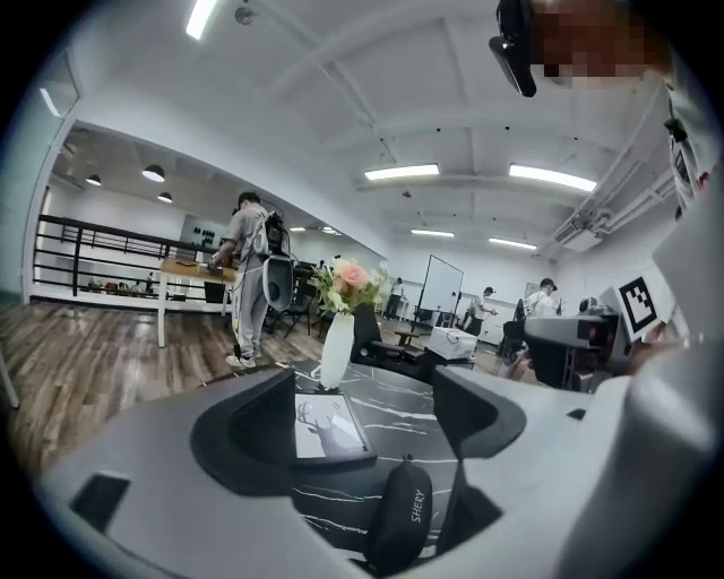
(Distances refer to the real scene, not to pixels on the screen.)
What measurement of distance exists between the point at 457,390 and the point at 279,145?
3663mm

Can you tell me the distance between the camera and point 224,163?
1728 mm

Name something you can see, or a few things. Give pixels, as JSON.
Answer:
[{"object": "case", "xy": [402, 521]}]

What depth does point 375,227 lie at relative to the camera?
206.53 inches

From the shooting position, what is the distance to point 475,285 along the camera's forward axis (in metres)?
4.707

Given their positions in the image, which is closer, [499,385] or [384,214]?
[499,385]

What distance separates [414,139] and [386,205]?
2417mm

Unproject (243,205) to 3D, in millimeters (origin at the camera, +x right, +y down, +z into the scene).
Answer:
(-1152, -786, 1338)

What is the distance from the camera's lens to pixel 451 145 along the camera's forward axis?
86.76 inches

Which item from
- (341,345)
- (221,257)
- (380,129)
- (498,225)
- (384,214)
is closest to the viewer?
(341,345)

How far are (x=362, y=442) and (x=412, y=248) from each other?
19.032ft

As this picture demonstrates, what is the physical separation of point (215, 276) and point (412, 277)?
512.6 cm

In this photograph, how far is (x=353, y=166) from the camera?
342.9cm

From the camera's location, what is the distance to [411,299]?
5.402 metres

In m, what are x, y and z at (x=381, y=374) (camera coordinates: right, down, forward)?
(0.061, 0.308, 0.559)

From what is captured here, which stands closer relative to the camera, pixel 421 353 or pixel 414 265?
pixel 421 353

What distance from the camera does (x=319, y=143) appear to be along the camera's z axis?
2816 millimetres

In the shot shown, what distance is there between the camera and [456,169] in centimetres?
269.7
